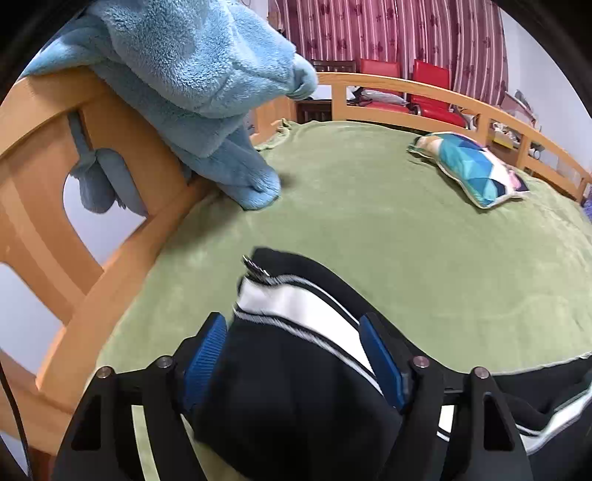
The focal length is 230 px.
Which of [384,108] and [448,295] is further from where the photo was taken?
[384,108]

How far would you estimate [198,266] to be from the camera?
1.118ft

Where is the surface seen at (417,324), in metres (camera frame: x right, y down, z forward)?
(0.158, 0.085, 0.247)

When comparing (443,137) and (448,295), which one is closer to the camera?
(448,295)

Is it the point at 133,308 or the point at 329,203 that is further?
the point at 329,203

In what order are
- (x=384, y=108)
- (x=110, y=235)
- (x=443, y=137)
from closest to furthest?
1. (x=110, y=235)
2. (x=443, y=137)
3. (x=384, y=108)

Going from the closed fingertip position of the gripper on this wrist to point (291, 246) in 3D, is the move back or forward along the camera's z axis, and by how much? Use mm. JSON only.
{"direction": "forward", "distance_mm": 232}

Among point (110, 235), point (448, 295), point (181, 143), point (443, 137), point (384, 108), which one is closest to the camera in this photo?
point (448, 295)

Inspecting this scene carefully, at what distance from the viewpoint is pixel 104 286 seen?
26.3 centimetres

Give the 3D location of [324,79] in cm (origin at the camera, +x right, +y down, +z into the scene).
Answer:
(13.1, -71.6, 70.4)

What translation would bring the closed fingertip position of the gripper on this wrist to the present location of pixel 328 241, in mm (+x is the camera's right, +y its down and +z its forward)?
(58, -60, 234)

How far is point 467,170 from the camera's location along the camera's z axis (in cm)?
42.4

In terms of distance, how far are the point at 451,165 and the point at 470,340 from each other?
0.478m

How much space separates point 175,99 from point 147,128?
0.504 feet

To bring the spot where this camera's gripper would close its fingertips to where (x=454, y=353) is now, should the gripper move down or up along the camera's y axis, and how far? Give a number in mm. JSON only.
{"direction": "down", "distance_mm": 83}

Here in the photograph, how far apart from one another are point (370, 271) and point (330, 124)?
737 mm

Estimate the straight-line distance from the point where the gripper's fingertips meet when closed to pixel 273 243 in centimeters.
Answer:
24.8

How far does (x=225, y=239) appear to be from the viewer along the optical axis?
1.260 ft

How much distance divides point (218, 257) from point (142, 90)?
0.954 ft

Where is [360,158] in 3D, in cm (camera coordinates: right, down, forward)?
(20.1, -29.1, 60.3)

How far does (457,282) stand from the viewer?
0.928ft

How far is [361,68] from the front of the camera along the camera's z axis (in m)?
1.399

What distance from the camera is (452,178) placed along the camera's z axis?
1.558 ft

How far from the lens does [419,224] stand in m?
0.381

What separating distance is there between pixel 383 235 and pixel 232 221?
27.6 centimetres

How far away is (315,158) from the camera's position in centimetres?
61.2

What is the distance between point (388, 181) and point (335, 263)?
0.310 metres
